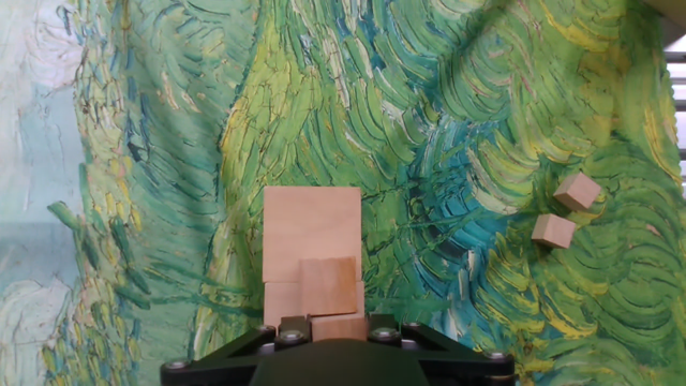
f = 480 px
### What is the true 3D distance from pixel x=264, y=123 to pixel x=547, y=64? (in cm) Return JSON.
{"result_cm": 22.8}

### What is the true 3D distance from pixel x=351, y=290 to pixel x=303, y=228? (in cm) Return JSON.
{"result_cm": 5.2}

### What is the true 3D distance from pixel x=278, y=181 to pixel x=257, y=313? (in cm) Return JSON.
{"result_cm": 9.6}

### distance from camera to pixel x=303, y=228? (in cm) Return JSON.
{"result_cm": 29.9}

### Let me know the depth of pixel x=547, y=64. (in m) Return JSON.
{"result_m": 0.387}

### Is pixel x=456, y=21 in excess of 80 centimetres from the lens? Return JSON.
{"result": false}

